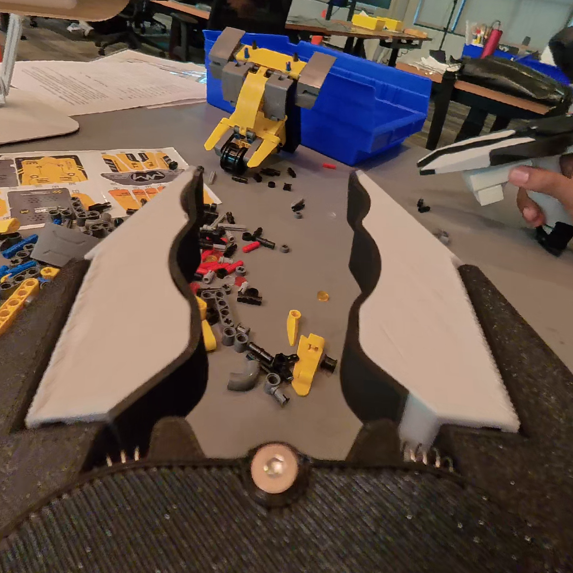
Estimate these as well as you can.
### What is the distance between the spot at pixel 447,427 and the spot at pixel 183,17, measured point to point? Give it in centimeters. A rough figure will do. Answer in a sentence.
The distance from the spot at pixel 447,427 to the spot at pixel 183,17 is 239cm.

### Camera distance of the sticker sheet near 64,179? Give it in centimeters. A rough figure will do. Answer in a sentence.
The distance between the lens and the sticker sheet near 64,179 is 33cm.

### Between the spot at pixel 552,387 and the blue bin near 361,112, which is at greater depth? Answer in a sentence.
Of the spot at pixel 552,387 and the blue bin near 361,112, the camera is farther from the blue bin near 361,112.

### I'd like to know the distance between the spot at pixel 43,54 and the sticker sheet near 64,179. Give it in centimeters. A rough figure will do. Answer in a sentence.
The straight-line distance between the spot at pixel 43,54 and the sticker sheet near 64,179 is 365cm.

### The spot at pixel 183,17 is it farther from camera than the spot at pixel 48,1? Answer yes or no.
yes

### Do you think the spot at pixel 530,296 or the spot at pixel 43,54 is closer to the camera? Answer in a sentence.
In the comparison between the spot at pixel 530,296 and the spot at pixel 43,54, the closer to the camera is the spot at pixel 530,296.

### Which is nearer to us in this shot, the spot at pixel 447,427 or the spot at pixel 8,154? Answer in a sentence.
Of the spot at pixel 447,427 and the spot at pixel 8,154, nearest the camera position is the spot at pixel 447,427.

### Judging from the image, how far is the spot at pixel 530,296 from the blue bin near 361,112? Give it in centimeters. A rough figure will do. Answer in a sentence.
Going straight from the spot at pixel 530,296 to the blue bin near 361,112 covers 26cm.

